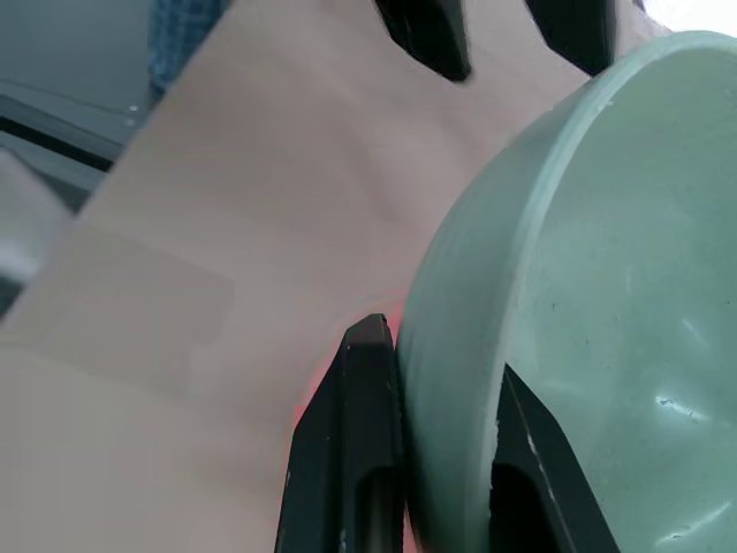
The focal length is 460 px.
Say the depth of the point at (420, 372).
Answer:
7 cm
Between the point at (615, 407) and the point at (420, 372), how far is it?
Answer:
10 cm
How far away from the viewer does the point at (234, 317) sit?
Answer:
21 cm
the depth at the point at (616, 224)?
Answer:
12 cm
